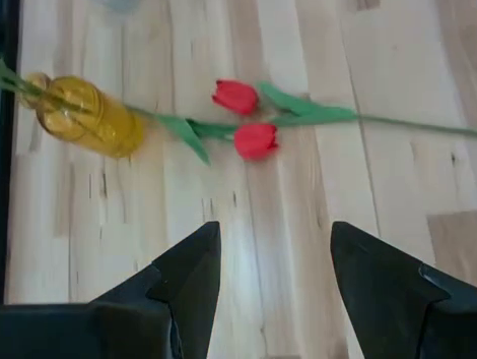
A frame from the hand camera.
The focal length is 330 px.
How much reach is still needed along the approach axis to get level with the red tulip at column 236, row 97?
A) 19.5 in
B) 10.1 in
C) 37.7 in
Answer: B
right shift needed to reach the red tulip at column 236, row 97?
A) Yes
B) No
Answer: B
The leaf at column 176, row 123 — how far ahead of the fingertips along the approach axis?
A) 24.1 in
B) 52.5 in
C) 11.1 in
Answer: C
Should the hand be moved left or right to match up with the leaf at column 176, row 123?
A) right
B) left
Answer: B
